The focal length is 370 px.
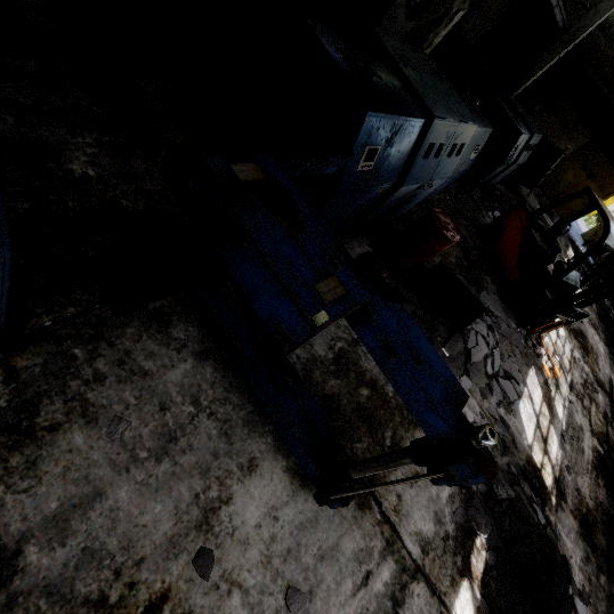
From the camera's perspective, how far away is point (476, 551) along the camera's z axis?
409cm

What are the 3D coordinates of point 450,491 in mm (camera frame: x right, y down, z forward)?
(1714, 2188, 4288)

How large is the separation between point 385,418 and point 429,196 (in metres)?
5.36

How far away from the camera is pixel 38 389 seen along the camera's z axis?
242 cm

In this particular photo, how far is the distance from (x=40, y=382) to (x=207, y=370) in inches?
45.1

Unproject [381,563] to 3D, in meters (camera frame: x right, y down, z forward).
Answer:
(0.69, 2.34, 3.32)

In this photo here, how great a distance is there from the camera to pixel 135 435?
2.62 meters

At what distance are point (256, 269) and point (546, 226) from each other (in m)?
9.18

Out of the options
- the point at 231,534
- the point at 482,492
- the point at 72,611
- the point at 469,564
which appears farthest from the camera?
the point at 482,492

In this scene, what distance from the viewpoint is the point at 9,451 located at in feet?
7.24

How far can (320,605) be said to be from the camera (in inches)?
112

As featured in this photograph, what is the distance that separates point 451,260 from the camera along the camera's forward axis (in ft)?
24.3

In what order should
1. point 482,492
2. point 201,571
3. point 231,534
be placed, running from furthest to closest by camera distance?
point 482,492 → point 231,534 → point 201,571

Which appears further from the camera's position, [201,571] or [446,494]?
[446,494]

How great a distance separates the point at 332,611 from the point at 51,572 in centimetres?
203

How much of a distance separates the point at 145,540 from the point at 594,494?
25.5 feet

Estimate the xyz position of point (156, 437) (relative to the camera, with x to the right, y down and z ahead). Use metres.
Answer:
(-1.09, 0.95, 2.70)

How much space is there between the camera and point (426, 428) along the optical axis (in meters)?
2.21

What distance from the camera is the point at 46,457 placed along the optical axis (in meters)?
2.29

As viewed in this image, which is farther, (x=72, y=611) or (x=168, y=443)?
(x=168, y=443)

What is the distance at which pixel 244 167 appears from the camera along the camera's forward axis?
1990mm

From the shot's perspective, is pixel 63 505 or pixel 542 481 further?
pixel 542 481

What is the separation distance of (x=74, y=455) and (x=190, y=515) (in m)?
0.87
